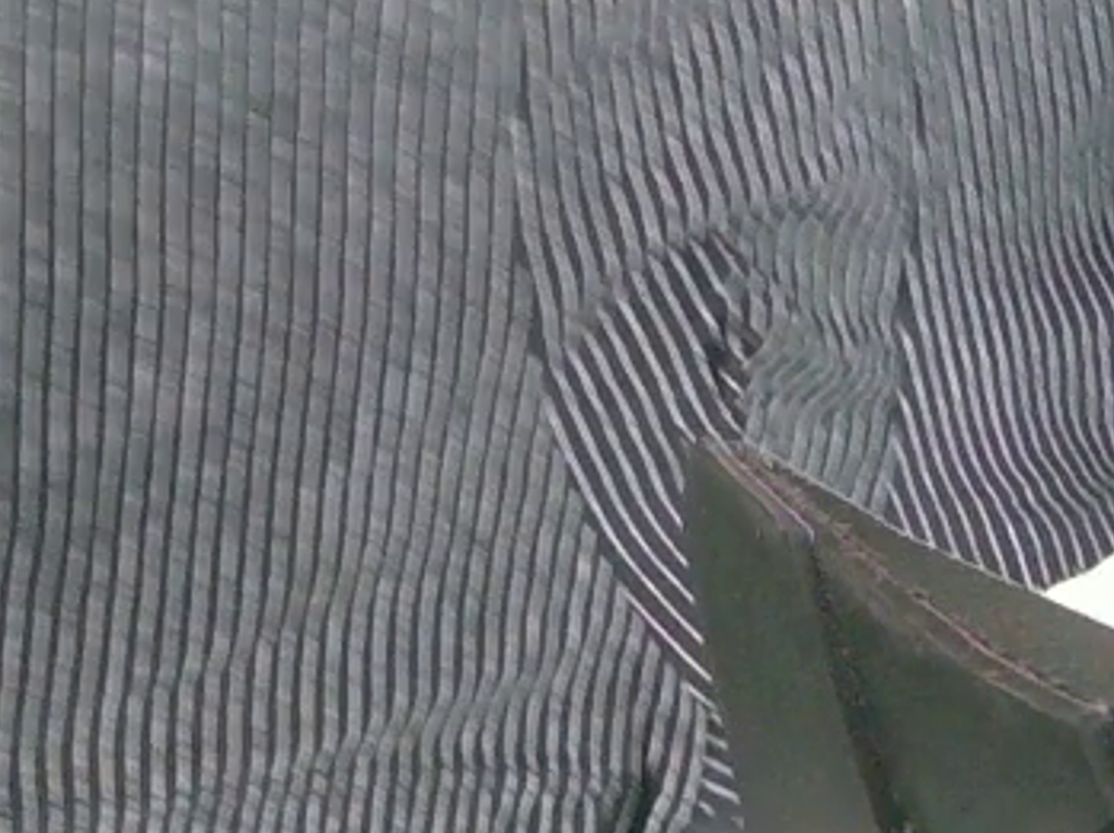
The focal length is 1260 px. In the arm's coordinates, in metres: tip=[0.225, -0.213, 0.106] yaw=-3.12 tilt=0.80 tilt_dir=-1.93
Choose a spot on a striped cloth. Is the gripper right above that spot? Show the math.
Striped cloth: at (397, 113)
Going straight down, the gripper lands at: (169, 342)
Gap right in the picture ≈ 0.046 m
Gap up in the picture ≈ 0.043 m
Picture right, in the arm's axes = (cos(yaw), sin(yaw)) = (cos(-3.12), sin(-3.12)) = (-1.000, -0.022)
Picture up, in the arm's axes = (-sin(yaw), cos(yaw)) = (0.022, -1.000)
Move = gap right × picture right + gap up × picture up = 0.046 × (-1.000, -0.022) + 0.043 × (0.022, -1.000) = (-0.045, -0.044) m
Target = tip + move = (0.225, -0.213) + (-0.045, -0.044) = (0.180, -0.257) m
Length of the move = √((-0.045)² + (-0.044)²) = 0.063 m
Lined up (within 0.02 m)? 0.063 ≥ 0.02, so no
